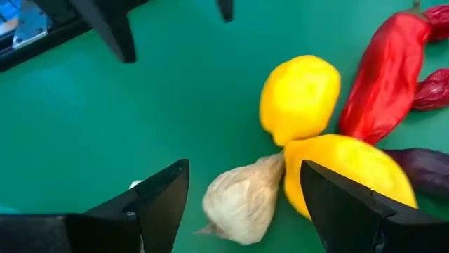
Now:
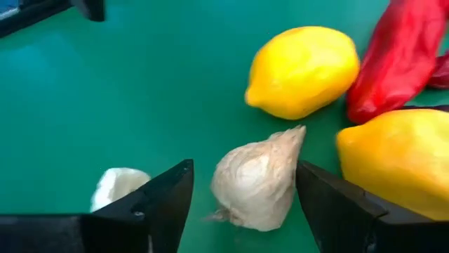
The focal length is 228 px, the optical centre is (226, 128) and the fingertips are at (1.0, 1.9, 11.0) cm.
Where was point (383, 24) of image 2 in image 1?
[369, 56]
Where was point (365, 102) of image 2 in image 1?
[355, 132]
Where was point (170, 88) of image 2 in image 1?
[182, 108]
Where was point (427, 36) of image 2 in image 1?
[407, 69]
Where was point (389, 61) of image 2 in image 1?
[374, 93]
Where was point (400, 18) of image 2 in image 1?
[383, 51]
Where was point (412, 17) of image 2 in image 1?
[393, 51]
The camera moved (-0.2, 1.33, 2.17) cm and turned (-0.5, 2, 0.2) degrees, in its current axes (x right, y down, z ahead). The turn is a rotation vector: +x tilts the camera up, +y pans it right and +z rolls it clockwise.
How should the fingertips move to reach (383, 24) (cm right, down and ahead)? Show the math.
In image 1: (369, 56)
Lens distortion: small
With the camera's turn undone = (369, 56) rotated by (0.5, -2, -0.2) degrees = (358, 55)
Shift in y = 55 − 24 = 31 px
Pixels from centre = 55 − 128 = -73 px
Depth = (focal length × move down − pixels from centre × move ahead) / shift = (228 × 1.33 − (-73) × 2.17) / 31 = (303.24 − (-158.41)) / 31 = 461.65 / 31 = 14.9 cm
Right of the camera ≈ 10.4 cm
Down from the camera ≈ -6.9 cm
From the fingertips = (right, down, depth) − fingertips = (10.4, -6.9, 14.9) − (1.0, 1.9, 11.0) = (9.4, -8.8, 3.9) cm
Between the fingers? no
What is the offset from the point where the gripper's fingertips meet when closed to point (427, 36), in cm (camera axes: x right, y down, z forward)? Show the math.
In image 1: (407, 69)
Lens distortion: small
With the camera's turn undone = (407, 69) rotated by (0.5, -2, -0.2) degrees = (395, 68)
Shift in x = 395 − 427 = -32 px
Pixels from centre = 395 − 226 = 169 px
Depth = (focal length × move right − pixels from centre × move ahead) / shift = (228 × (-0.2) − 169 × 2.17) / (-32) = (-45.6 − 366.73) / (-32) = -412.33 / (-32) = 12.9 cm
Right of the camera ≈ 11.5 cm
Down from the camera ≈ -5.3 cm
From the fingertips = (right, down, depth) − fingertips = (11.5, -5.3, 12.9) − (1.0, 1.9, 11.0) = (10.5, -7.2, 1.9) cm
Between the fingers? no
